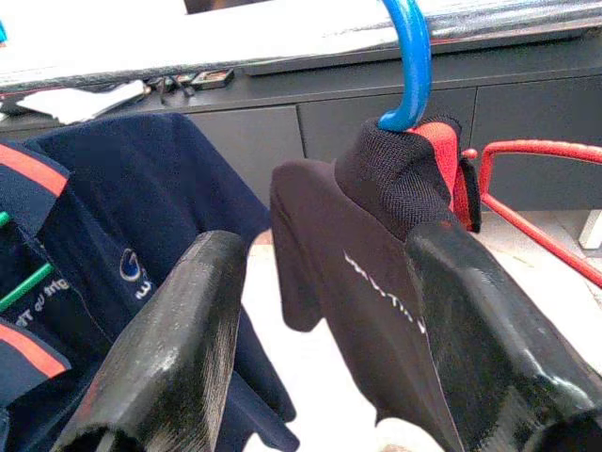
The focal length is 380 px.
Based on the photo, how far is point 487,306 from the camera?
63 millimetres

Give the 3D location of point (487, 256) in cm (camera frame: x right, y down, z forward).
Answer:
(3.7, 0.6, 7.5)

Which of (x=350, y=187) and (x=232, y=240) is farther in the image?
(x=350, y=187)

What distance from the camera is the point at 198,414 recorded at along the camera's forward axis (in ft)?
0.202

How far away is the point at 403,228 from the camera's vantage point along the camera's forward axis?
12.9cm

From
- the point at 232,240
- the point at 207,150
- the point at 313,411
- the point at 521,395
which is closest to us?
the point at 521,395

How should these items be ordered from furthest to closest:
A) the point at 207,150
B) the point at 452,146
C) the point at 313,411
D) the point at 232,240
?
the point at 313,411 → the point at 207,150 → the point at 452,146 → the point at 232,240

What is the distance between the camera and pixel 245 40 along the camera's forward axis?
0.137m

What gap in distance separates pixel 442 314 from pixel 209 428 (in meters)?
0.050

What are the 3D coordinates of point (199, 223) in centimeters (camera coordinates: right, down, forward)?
(-11.7, -0.2, 42.3)

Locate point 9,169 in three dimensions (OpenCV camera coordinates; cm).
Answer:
(-21.2, -4.0, 27.1)

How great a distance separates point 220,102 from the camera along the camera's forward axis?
2.767 ft

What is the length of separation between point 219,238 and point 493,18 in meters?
0.105

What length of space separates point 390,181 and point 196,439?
9.5cm

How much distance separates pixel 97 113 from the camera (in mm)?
911

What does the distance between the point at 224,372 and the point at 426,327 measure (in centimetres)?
4.8

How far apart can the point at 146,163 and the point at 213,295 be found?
1.089 ft

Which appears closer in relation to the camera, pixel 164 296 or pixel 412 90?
pixel 164 296

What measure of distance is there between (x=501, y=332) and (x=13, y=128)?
1125 millimetres

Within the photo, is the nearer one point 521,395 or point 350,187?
point 521,395

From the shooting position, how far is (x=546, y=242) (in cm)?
27.3

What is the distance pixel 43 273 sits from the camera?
321 millimetres

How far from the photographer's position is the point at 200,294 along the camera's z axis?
6.7cm
